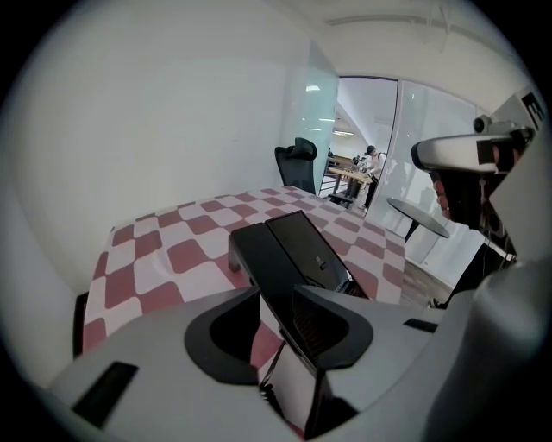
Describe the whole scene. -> A wide-angle view looks past a grey gripper with black jaws toward a glossy black object on a table with a red and white checkered covering. A black office chair stands beyond the table, with a small round table to the right. Through an open doorway, a person in a light top can be seen near a wooden table.
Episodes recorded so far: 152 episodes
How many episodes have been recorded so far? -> 152 episodes
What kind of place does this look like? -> It looks like an office room with white walls and glass panels.
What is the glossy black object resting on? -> A table with a checkered cloth
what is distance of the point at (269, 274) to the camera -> 0.124 m.
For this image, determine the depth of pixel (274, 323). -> 0.148 m.
